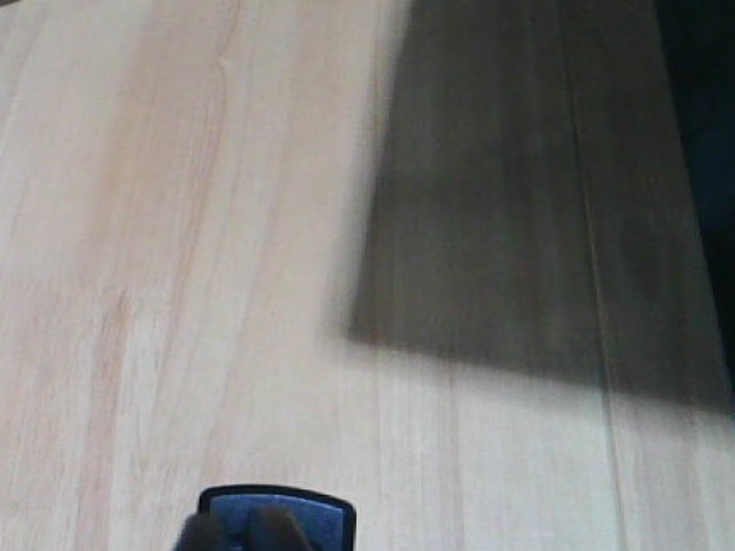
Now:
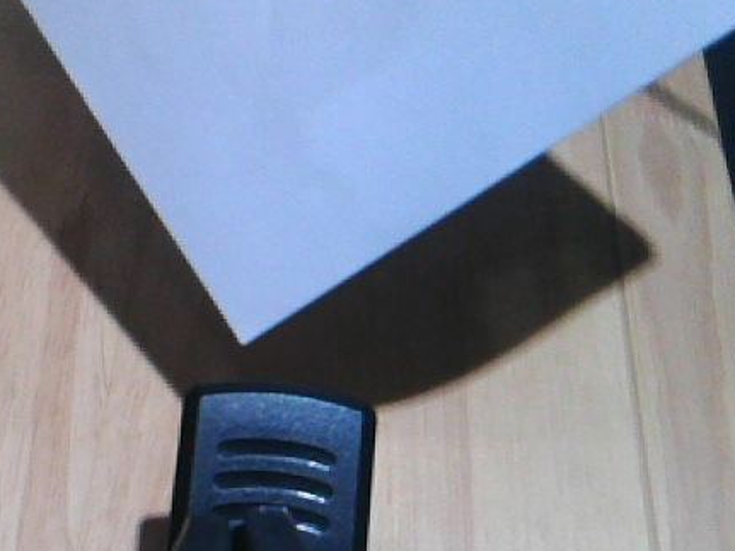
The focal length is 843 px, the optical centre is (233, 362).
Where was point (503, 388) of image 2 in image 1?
[493, 461]
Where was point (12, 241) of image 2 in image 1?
[60, 336]
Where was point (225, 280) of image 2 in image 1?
moved
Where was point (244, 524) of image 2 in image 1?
on the gripper
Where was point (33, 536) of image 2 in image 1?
out of view
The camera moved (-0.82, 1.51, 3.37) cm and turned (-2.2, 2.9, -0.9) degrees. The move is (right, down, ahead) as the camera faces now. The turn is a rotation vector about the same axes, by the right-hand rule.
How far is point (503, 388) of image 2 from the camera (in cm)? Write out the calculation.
Same point in image 1: (493, 461)
Lens distortion: small
Without the rotation = (493, 461) rotated by (2.2, -2.9, 0.9) degrees = (445, 431)
Parallax in x = 445 − 503 = -58 px
Pixels from centre = 445 − 233 = 212 px
Depth = (focal length × move right − pixels from centre × move ahead) ÷ parallax = (843 × (-0.82) − 212 × 3.37) ÷ (-58) = (-691.26 − 714.44) ÷ (-58) = -1405.7 ÷ (-58) = 24.2 cm
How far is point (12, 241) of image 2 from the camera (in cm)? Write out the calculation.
Same point in image 1: (60, 336)
Lens distortion: small
Without the rotation = (60, 336) rotated by (2.2, -2.9, 0.9) degrees = (15, 300)
Parallax in y = 300 − 241 = 59 px
Pixels from centre = 300 − 362 = -62 px
Depth = (focal length × move down − pixels from centre × move ahead) ÷ parallax = (843 × 1.51 − (-62) × 3.37) ÷ 59 = (1272.93 − (-208.94)) ÷ 59 = 1481.87 ÷ 59 = 25.1 cm
